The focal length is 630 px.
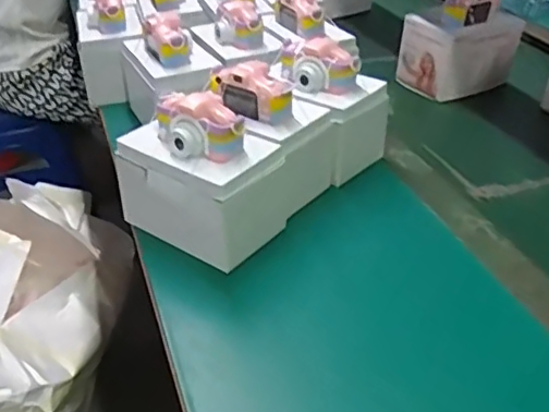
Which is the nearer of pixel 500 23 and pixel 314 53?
pixel 314 53

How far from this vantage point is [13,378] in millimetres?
1028

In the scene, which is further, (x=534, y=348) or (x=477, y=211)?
(x=477, y=211)

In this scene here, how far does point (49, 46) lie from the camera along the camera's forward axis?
1.43 meters

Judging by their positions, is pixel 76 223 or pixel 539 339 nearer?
pixel 539 339

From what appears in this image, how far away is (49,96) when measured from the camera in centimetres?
145.1

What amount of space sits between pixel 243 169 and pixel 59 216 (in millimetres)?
892

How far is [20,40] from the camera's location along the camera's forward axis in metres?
1.41

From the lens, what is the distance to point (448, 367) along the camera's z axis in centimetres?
50.5

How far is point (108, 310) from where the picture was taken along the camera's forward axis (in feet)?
4.03

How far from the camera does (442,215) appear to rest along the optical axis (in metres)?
0.67

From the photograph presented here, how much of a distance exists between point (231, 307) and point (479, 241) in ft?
0.85

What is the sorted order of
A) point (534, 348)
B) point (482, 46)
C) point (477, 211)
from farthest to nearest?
point (482, 46), point (477, 211), point (534, 348)

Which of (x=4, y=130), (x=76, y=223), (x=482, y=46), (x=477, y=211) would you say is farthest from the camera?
(x=4, y=130)

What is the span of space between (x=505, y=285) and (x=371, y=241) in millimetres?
126

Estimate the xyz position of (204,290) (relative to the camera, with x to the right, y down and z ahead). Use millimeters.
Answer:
(-63, 75, 565)

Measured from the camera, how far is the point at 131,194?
62.4cm

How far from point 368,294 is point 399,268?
0.04m

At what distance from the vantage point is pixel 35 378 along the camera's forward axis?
104.1 centimetres

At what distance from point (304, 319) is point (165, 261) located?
0.15 m

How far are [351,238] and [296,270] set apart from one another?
69 mm

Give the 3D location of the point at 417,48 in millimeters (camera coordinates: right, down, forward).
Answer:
(210, -231, 938)

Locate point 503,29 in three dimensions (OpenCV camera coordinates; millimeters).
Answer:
(331, -254, 926)
